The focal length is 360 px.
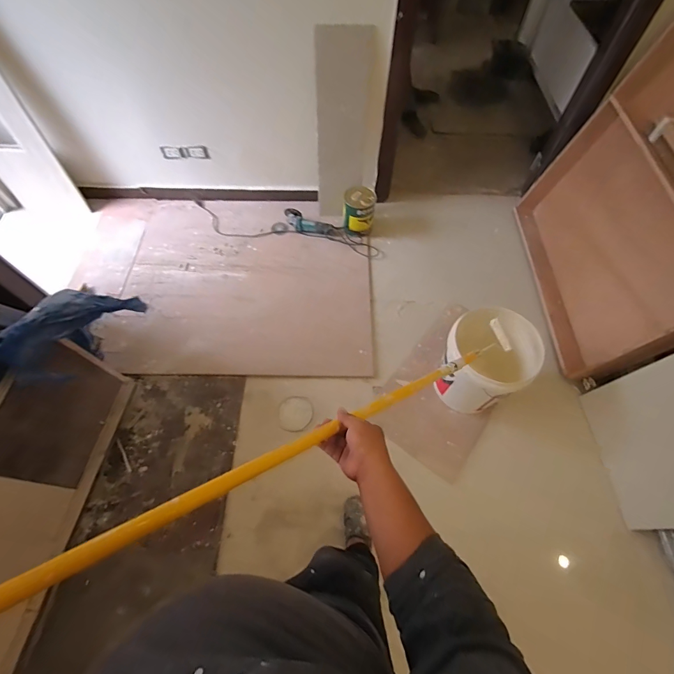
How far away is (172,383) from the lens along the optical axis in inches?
58.55

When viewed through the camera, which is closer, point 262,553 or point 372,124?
point 262,553

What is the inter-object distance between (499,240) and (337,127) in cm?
96.8

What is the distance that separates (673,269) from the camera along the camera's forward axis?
1248mm

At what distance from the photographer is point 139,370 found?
1.516 meters

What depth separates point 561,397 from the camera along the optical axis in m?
1.501

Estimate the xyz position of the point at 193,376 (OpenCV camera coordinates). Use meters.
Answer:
(-0.620, 0.170, 1.540)

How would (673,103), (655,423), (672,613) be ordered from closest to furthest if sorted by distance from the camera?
(672,613)
(655,423)
(673,103)

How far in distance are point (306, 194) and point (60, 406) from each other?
145.0 cm

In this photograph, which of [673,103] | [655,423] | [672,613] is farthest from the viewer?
[673,103]

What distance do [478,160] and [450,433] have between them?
191.7 centimetres

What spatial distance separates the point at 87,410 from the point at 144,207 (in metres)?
1.211

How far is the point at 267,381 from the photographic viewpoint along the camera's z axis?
151.4 centimetres

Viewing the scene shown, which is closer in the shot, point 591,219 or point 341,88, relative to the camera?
point 341,88

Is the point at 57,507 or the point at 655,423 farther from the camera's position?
the point at 655,423

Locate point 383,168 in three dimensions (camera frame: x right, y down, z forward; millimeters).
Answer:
(247, -885, 1873)

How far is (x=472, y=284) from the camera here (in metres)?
1.704

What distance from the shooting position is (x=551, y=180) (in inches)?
72.35

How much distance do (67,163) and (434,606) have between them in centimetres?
228.4

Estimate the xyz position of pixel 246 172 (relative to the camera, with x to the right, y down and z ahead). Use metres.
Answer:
(-0.493, -0.900, 1.943)

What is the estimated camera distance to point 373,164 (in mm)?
1796

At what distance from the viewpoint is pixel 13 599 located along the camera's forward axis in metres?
0.304

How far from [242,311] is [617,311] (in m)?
1.606
